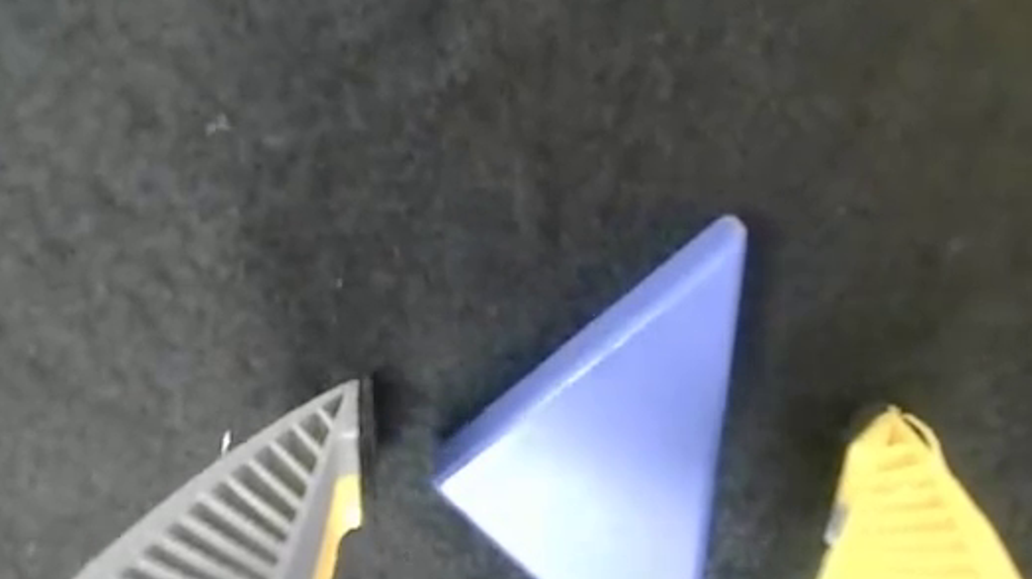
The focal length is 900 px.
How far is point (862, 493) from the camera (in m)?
0.106
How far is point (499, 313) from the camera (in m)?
0.115
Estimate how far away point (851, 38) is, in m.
0.101
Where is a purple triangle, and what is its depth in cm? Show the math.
Position in the image: (615, 465)
Edges: (457, 431), (716, 464)
Apparent size = sqrt((716 - 457)**2 + (464 - 431)**2) = 261 px
Actual size ~ 3.4 cm
Depth = focal length * actual size / apparent size = 900 * 3.4 / 261 = 11.7 cm
